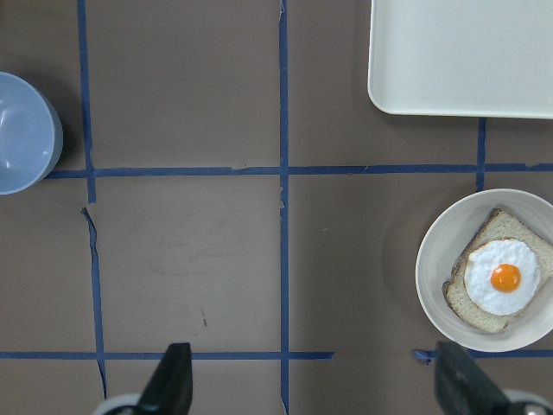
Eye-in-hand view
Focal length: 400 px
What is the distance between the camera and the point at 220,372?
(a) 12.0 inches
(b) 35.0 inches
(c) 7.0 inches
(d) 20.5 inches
d
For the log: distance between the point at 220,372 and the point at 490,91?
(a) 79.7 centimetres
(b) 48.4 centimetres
b
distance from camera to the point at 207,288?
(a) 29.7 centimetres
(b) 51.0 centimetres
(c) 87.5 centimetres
b
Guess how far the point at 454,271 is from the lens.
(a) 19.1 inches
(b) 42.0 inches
a
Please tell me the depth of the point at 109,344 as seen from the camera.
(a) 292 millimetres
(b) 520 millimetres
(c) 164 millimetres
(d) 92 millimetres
b
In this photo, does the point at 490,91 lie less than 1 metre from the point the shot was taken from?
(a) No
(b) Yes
b
